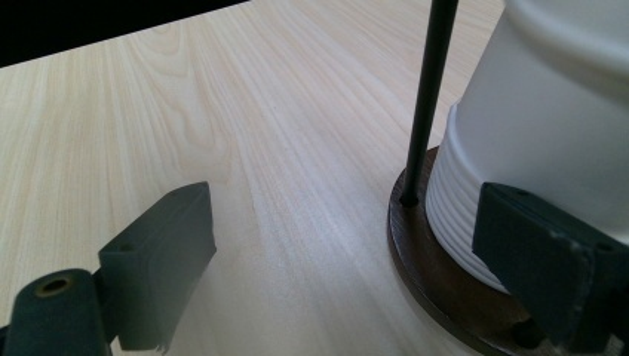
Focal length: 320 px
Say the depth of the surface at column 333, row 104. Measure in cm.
21.8 centimetres
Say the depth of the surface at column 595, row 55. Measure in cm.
6.6 centimetres
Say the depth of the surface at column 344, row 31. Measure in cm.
28.2 centimetres
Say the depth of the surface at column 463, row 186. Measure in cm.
10.0 centimetres
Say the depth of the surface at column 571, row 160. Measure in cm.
7.8 centimetres
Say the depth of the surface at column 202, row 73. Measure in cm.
25.6 centimetres
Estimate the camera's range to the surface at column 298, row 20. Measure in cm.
30.4 centimetres
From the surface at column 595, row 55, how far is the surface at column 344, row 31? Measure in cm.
24.1 centimetres
